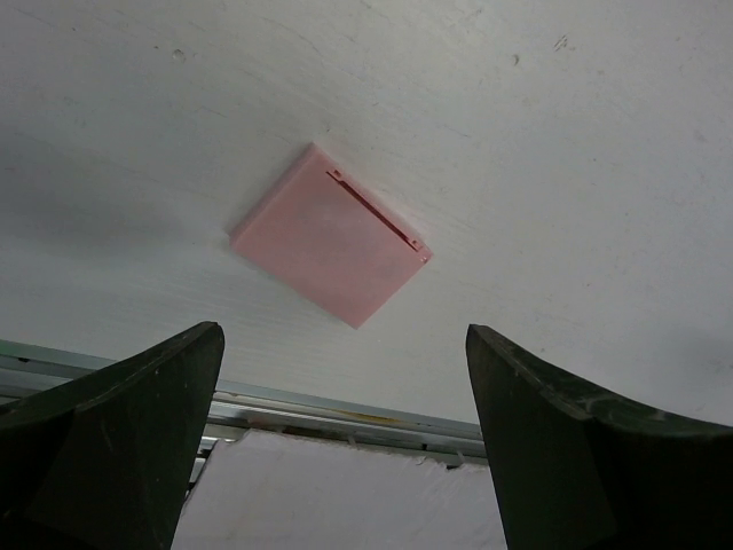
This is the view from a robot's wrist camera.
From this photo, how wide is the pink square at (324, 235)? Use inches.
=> 2.0 in
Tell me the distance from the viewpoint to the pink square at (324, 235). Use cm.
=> 18.4 cm
